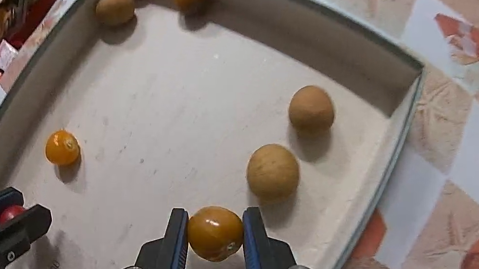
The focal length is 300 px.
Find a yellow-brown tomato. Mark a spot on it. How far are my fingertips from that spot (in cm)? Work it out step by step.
Where the fingertips would meet: pixel (216, 225), depth ≈ 12.9 cm
Yellow-brown tomato: pixel (215, 233), depth ≈ 11.0 cm
Forward = object depth - fingertip depth = 11.0 - 12.9 = -1.9 cm
Right of the fingertips ≈ 0.0 cm
Down from the fingertips ≈ -0.2 cm
Distance = sqrt(forward^2 + right^2 + down^2) = sqrt((-1.9)^2 + 0.0^2 + (-0.2)^2) = 1.9 cm
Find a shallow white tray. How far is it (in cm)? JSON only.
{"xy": [398, 123], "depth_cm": 12.5}
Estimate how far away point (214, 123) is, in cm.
16.2
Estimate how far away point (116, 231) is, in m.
0.15
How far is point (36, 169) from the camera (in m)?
0.18
